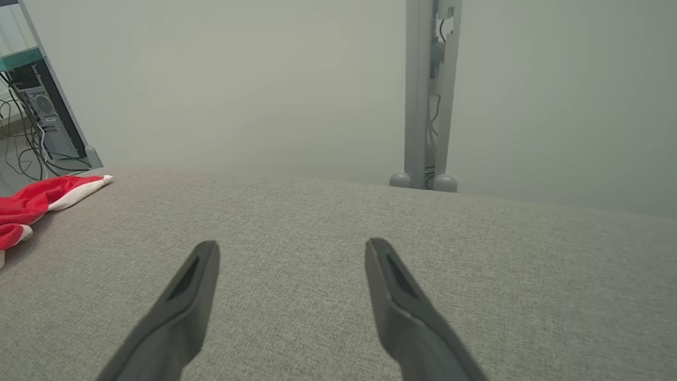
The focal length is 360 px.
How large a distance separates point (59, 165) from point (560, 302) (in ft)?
6.267

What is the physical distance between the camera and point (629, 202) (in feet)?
1.880

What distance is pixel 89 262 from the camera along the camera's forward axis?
0.297m

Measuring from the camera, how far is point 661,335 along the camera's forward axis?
8.25 inches

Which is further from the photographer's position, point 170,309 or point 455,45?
point 455,45

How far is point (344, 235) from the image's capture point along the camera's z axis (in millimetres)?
310

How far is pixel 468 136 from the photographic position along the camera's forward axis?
0.623m

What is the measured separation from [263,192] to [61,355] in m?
0.247

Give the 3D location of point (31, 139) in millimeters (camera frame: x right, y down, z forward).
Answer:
(-1282, -221, 1362)

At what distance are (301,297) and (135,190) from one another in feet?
1.045

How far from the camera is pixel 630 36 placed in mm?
486

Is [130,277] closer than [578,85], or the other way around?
[130,277]

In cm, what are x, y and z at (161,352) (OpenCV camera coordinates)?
(-3.4, 3.1, 6.3)

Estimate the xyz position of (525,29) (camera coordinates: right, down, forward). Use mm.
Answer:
(244, -211, 525)

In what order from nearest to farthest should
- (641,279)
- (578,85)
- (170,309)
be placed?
(170,309) → (641,279) → (578,85)

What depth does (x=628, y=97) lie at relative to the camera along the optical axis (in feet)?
1.691

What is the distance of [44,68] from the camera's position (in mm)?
1375

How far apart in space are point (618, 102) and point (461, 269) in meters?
0.417

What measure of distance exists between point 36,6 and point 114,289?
0.943 meters

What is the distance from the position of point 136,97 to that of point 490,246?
0.869m

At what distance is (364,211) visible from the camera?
1.146ft

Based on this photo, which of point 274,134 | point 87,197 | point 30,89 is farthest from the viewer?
point 30,89

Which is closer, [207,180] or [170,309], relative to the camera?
[170,309]
